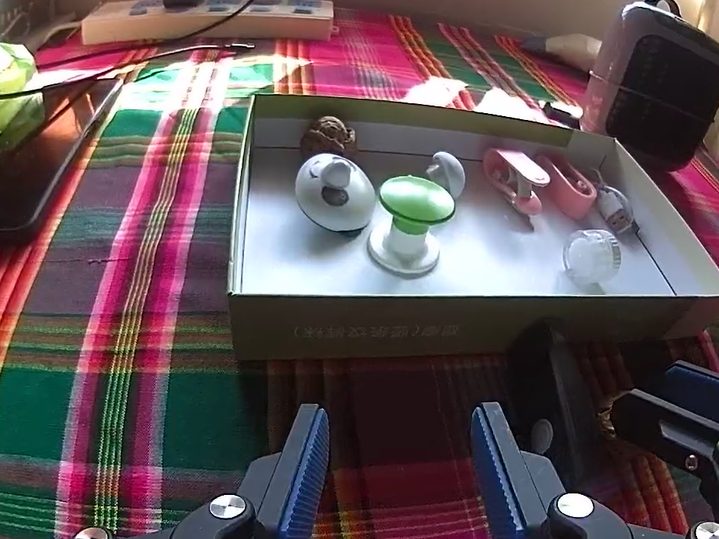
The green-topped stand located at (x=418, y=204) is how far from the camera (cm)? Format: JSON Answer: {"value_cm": 19.1}
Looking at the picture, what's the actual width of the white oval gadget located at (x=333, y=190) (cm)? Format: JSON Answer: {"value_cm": 3.9}
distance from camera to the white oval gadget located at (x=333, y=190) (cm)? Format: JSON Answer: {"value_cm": 20.5}
